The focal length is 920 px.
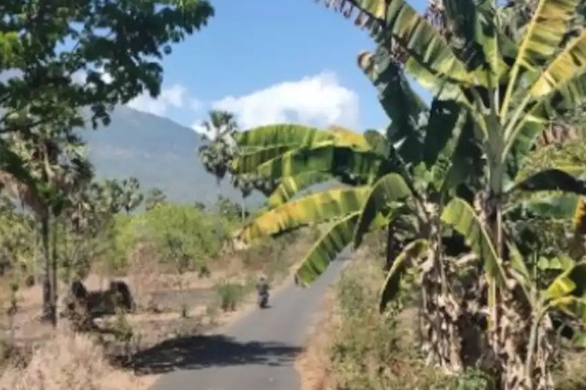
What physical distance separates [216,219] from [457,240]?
54681 millimetres

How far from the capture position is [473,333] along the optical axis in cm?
1264

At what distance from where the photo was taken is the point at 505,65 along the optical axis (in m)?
11.2

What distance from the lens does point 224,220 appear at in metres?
73.1

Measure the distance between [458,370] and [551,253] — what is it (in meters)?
2.92

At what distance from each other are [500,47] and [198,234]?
46.7 meters

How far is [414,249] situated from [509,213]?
1.48 metres

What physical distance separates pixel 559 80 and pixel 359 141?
4.43 m

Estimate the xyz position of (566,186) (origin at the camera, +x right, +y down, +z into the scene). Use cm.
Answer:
(331, -10, 1120)

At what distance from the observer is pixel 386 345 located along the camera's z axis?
12.6 meters

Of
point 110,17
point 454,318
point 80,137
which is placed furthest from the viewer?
point 80,137

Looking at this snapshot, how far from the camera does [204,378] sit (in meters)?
19.5

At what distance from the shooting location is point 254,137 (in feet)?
43.6

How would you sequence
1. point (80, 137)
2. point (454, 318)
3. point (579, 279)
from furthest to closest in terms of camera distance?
point (80, 137) → point (454, 318) → point (579, 279)

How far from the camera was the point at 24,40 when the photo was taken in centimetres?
1786

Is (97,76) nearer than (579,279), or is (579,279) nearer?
(579,279)

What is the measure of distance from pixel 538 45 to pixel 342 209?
342 centimetres

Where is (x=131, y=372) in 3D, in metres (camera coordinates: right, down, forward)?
(-3.49, 3.82, 19.82)

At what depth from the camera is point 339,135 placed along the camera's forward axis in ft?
46.2

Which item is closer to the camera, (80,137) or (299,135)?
(299,135)

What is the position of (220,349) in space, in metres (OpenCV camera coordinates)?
(-1.94, 4.12, 24.58)

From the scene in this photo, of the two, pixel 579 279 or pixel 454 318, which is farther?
pixel 454 318

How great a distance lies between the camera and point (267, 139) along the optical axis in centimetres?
1336
